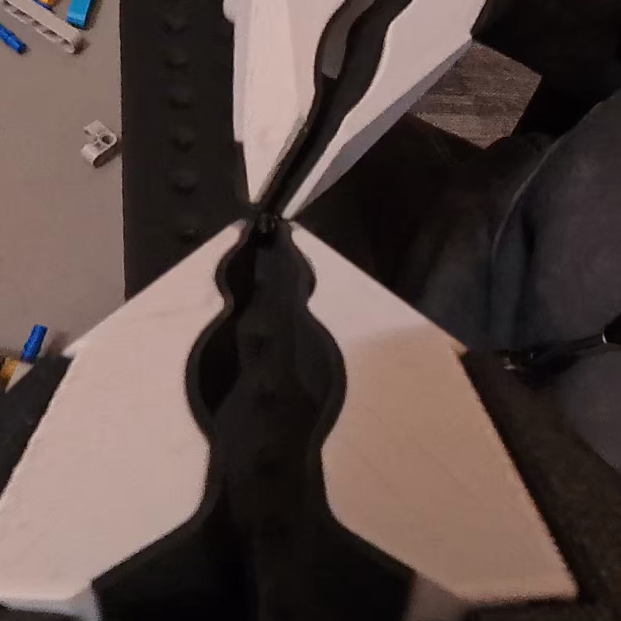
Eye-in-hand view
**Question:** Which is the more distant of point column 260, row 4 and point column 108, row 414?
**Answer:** point column 260, row 4

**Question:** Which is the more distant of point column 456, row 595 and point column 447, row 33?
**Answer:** point column 447, row 33

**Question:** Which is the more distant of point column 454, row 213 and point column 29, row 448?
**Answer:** point column 454, row 213

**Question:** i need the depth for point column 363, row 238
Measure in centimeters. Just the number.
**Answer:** 25.9

